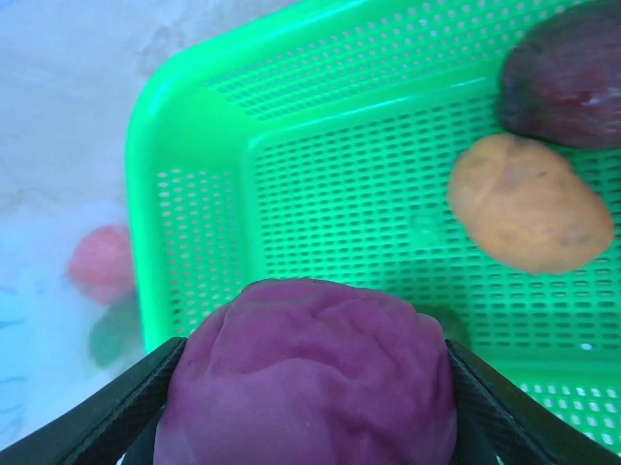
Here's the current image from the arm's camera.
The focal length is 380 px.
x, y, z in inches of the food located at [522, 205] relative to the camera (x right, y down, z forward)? (4.3, -0.5, 7.6)
